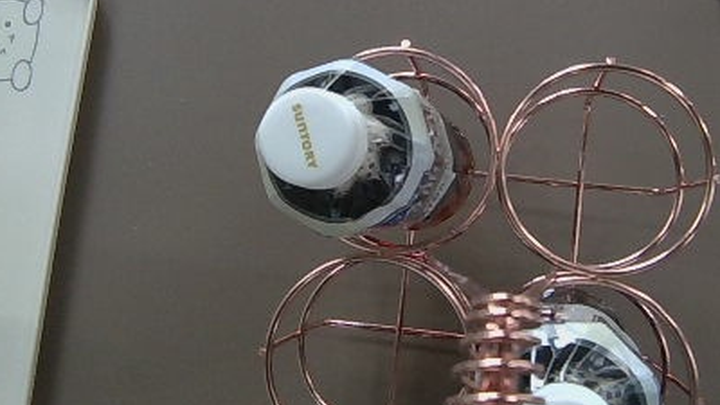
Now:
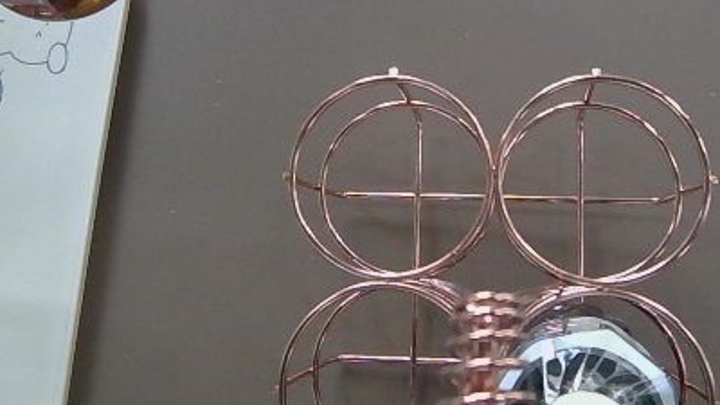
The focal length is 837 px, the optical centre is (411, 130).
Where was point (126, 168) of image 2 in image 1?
[90, 184]
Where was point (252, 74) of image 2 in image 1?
[216, 92]
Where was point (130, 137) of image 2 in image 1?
[94, 154]
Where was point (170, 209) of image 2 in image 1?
[132, 225]
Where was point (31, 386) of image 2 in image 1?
out of view
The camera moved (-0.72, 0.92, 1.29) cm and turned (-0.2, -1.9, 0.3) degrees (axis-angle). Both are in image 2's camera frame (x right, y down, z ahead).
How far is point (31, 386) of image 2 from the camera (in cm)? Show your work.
In image 1: out of view, so can't triangulate
Depth ≈ 45.7 cm
